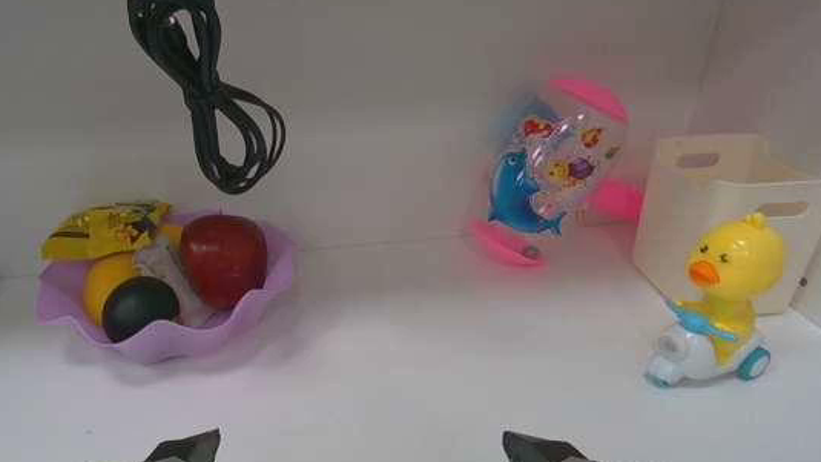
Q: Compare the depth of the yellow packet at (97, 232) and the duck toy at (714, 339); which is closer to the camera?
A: the duck toy
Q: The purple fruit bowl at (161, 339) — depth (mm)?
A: 447 mm
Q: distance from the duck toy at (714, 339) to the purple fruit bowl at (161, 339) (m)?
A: 0.391 m
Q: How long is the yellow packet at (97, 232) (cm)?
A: 9.1 cm
